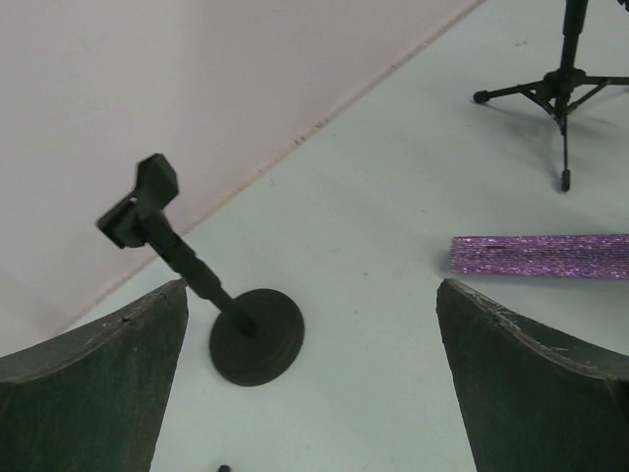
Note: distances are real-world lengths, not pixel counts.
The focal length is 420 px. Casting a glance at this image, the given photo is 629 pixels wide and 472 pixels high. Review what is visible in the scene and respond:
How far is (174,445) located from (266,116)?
1.440 feet

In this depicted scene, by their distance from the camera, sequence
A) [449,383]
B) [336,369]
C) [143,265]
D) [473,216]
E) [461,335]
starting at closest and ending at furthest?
[461,335]
[449,383]
[336,369]
[473,216]
[143,265]

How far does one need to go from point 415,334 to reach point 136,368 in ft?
1.139

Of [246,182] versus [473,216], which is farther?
[246,182]

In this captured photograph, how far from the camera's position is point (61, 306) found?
1.890 ft

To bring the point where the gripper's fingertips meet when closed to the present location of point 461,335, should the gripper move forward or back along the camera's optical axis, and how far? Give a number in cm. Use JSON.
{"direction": "back", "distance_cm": 2.6}

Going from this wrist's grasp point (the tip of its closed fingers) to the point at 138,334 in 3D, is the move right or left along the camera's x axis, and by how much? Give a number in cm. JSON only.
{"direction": "left", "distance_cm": 4.4}

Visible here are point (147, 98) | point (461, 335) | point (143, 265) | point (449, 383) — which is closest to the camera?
point (461, 335)

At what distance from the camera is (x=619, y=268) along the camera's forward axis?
36.2 cm

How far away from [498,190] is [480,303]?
41.3 centimetres

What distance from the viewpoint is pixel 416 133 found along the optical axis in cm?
58.5

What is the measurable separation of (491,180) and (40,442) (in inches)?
19.98

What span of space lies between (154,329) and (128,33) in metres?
0.452

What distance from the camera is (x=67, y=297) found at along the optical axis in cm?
57.5

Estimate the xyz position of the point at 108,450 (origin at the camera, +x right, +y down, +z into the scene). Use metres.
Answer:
(-0.045, 0.047, 0.092)

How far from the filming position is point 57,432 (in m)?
0.074

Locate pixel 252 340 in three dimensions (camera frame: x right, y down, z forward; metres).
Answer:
(-0.066, 0.111, 0.450)

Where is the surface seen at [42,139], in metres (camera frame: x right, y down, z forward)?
(-0.299, -0.107, 0.463)

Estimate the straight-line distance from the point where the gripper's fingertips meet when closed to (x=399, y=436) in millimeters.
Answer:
277

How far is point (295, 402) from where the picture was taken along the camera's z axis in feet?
1.353

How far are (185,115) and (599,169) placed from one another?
494mm

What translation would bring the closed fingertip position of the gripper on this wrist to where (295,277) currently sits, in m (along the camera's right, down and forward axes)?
(-0.022, 0.030, 0.353)

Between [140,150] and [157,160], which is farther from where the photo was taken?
[140,150]

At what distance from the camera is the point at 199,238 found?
595 mm

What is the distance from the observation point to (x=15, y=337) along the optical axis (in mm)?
559

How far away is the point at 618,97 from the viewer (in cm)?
50.9
